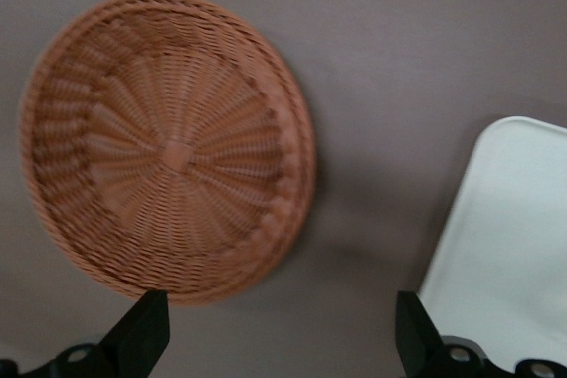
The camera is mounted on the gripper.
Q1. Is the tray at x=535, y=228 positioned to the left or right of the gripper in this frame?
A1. Right.

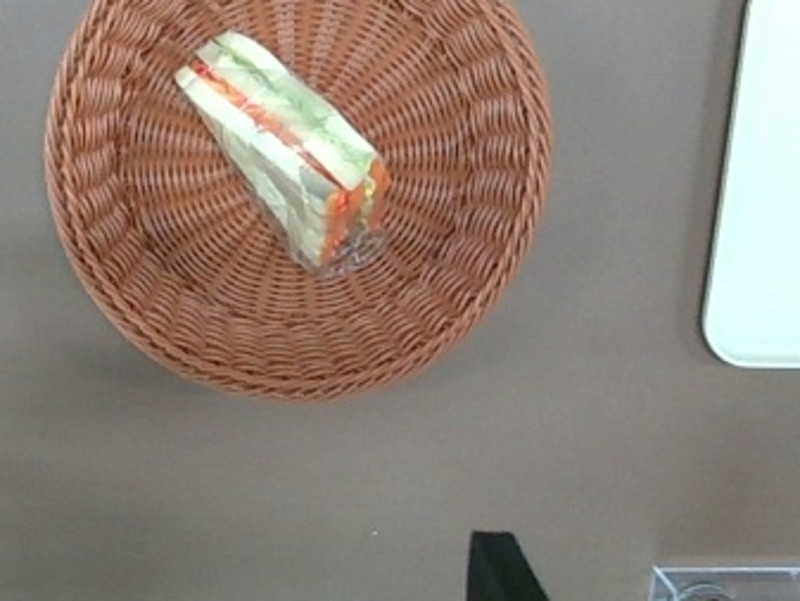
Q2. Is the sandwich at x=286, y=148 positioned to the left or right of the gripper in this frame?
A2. Right.

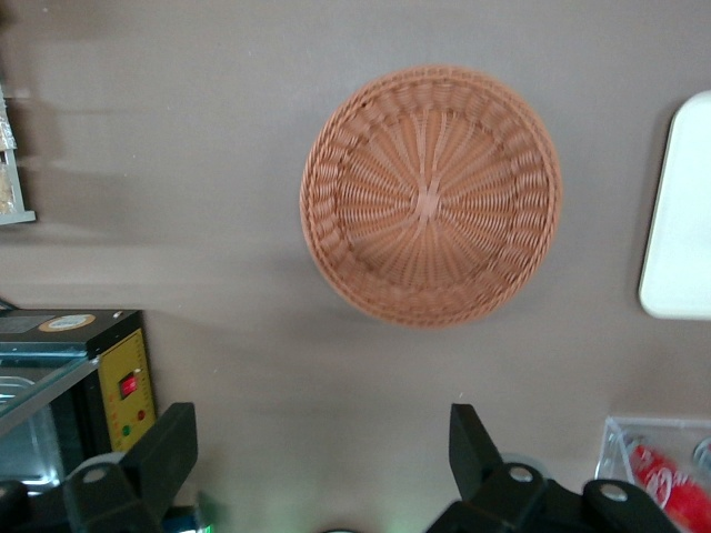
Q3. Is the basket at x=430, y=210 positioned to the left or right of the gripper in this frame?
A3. Right.

